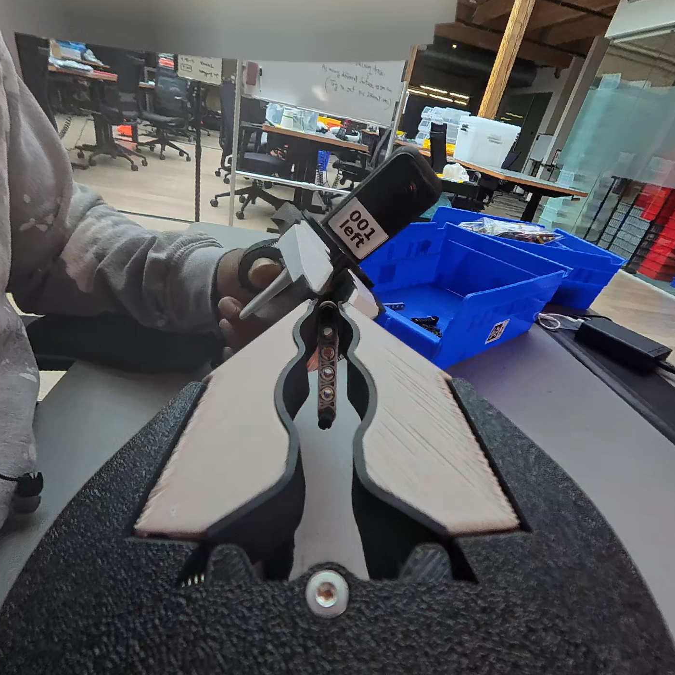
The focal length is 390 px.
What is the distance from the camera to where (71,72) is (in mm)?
3090

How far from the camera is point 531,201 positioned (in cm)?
321.6

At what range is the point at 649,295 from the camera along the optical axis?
3844 mm

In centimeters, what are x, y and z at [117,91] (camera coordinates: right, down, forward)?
(-205.1, -228.7, 361.8)

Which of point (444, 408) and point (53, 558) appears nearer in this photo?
point (53, 558)

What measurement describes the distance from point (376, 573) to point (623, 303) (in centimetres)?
400.2

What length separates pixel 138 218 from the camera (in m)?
2.809

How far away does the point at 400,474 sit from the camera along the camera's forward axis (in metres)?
0.072

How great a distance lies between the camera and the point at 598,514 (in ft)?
0.218

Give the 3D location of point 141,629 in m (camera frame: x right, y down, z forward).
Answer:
(-0.024, 0.036, 0.047)

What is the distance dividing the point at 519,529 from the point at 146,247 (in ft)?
1.135

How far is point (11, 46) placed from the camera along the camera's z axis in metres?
0.527

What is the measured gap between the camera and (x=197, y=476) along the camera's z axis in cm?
7.1

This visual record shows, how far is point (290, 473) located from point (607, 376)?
1.848 feet

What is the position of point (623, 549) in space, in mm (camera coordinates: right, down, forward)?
(45, 33, 61)

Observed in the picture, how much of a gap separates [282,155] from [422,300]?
3.251m

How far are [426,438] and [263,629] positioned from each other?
4.5 cm

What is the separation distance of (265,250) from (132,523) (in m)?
0.196

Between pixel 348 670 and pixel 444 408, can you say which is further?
pixel 444 408

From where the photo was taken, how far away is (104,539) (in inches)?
2.37
